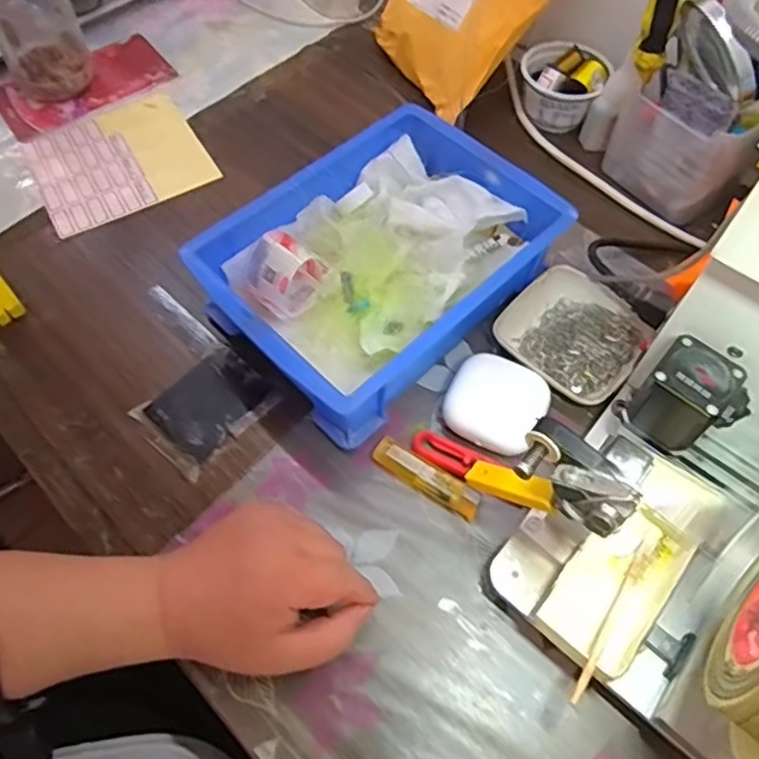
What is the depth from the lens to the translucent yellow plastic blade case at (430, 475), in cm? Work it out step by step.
Edges: (375, 447), (476, 511)
Physical span parallel to the image plane ≈ 8.1 cm
Span in pixels = √((476 - 375)² + (511 - 447)²) = 120 px
Focal length ≈ 650 px
Distance = focal length · physical span / span in pixels = 650 · 8.1 / 120 = 43.9 cm
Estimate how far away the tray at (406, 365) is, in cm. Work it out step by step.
Edges: (313, 421), (551, 190)
Physical span parallel to the image plane ≈ 25.5 cm
Span in pixels = √((551 - 313)² + (421 - 190)²) = 332 px
Distance = focal length · physical span / span in pixels = 650 · 25.5 / 332 = 49.9 cm
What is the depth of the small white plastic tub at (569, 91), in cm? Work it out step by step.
Edges: (561, 41), (561, 134)
Physical span parallel to the image plane ≈ 9.0 cm
Span in pixels = 134 - 41 = 93 px
Distance = focal length · physical span / span in pixels = 650 · 9.0 / 93 = 62.9 cm
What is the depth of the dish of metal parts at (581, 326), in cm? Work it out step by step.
Edges: (519, 293), (626, 379)
Physical span parallel to the image plane ≈ 10.4 cm
Span in pixels = √((626 - 519)² + (379 - 293)²) = 137 px
Distance = focal length · physical span / span in pixels = 650 · 10.4 / 137 = 49.3 cm
